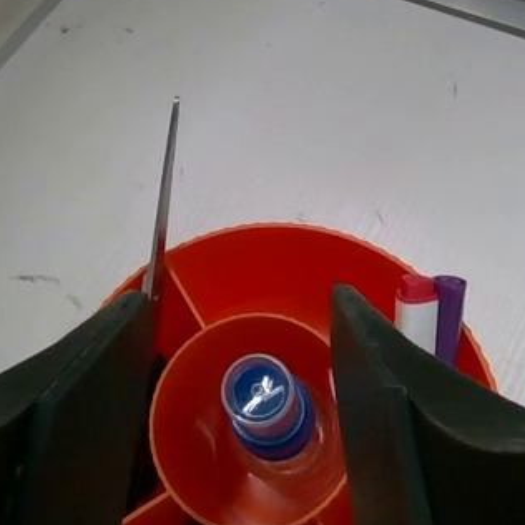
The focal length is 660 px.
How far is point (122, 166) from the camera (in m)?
0.384
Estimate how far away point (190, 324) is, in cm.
23.7
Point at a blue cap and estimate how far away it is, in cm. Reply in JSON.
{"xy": [268, 406], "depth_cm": 17.3}
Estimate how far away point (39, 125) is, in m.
0.407
